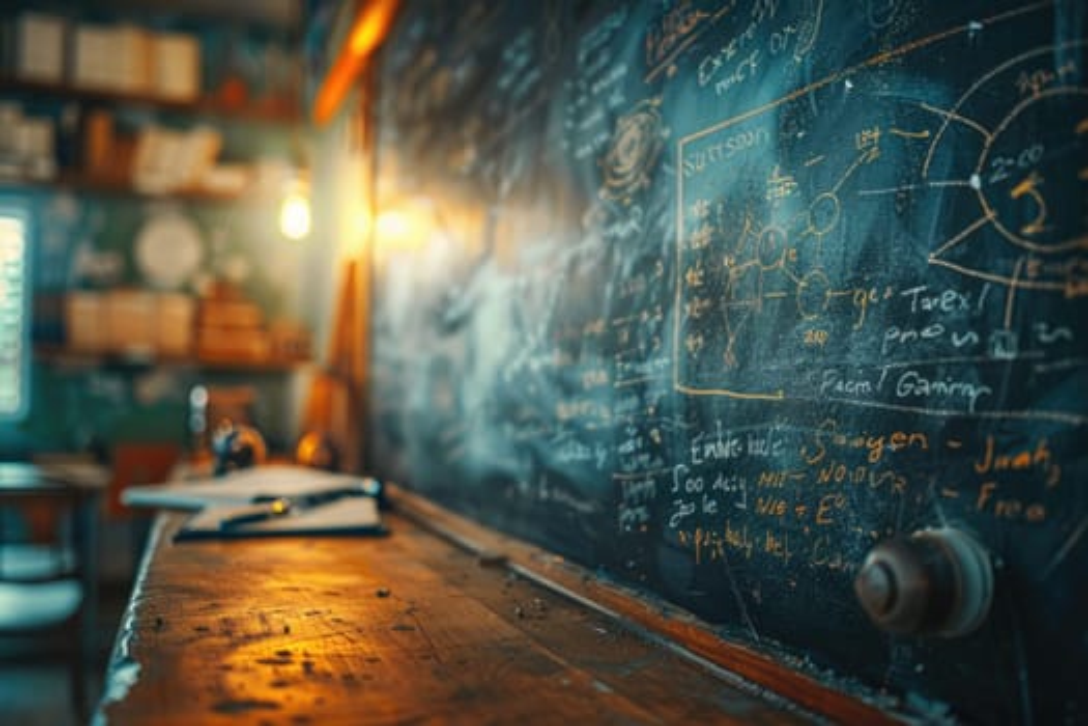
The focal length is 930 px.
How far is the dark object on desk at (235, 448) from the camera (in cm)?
382.8
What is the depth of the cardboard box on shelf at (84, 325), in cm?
591.8
